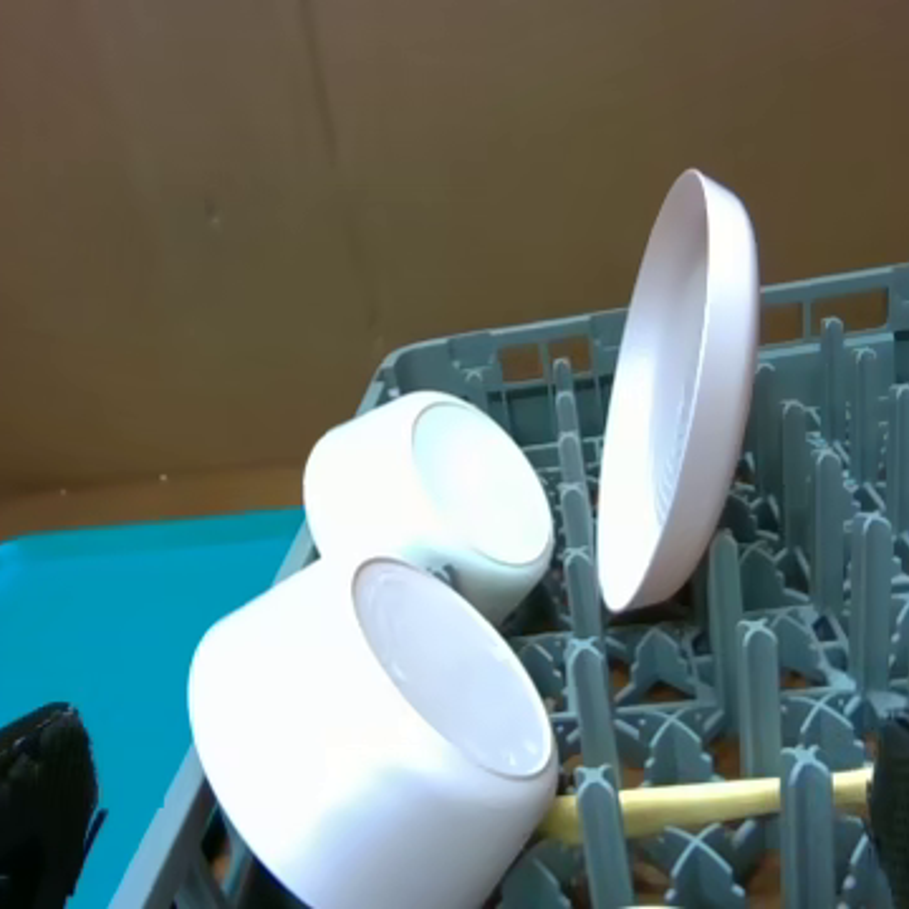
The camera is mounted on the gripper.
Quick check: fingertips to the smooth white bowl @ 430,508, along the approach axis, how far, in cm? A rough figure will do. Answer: 21 cm
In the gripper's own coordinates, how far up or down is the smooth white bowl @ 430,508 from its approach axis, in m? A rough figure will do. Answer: Down by 0.08 m
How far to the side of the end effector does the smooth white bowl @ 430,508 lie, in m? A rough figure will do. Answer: Left by 0.02 m
